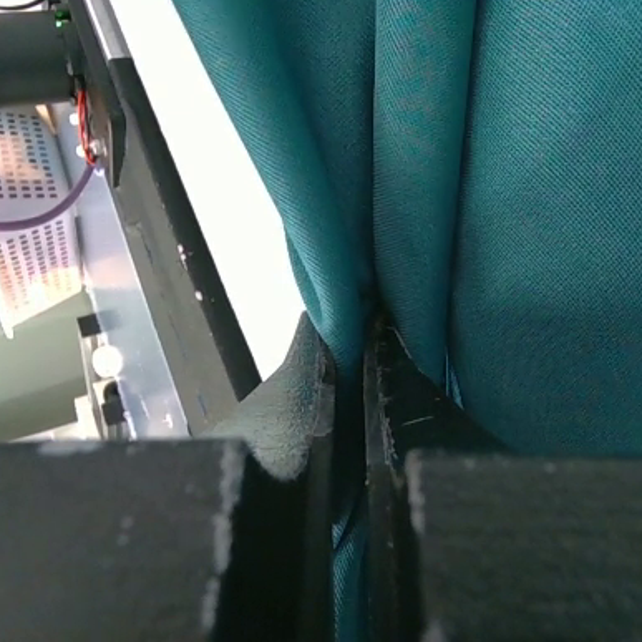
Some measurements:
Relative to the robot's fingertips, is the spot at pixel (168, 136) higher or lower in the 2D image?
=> Higher.
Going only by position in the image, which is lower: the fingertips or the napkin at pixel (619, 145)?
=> The fingertips.
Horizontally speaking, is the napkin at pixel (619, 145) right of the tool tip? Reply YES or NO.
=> YES.
